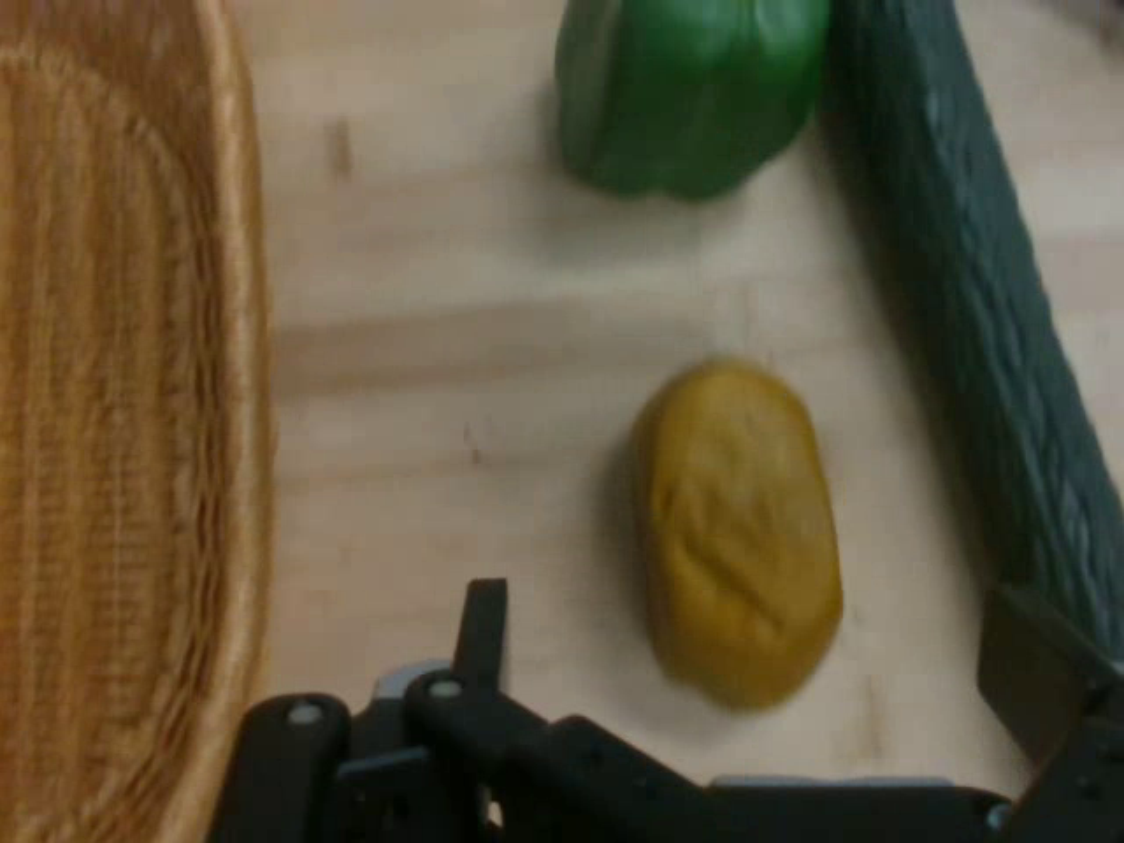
<question>Need the yellow fruit at (734, 501)'s length. Report lengths in m. A rough figure will do.</question>
<answer>0.09 m.</answer>
<question>teleop here, will the yellow fruit at (734, 501) fit between the pads at 0.1 m open? True or false?</question>
<answer>True.</answer>
